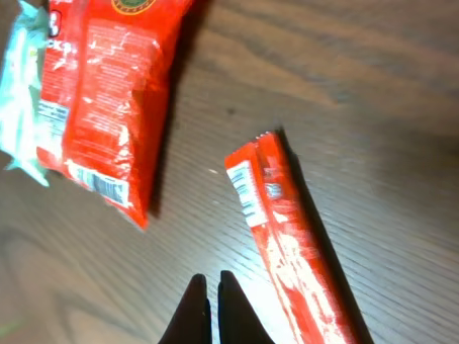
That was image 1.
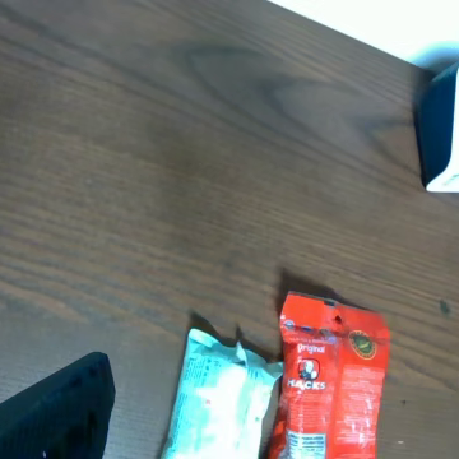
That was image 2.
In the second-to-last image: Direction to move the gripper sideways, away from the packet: right.
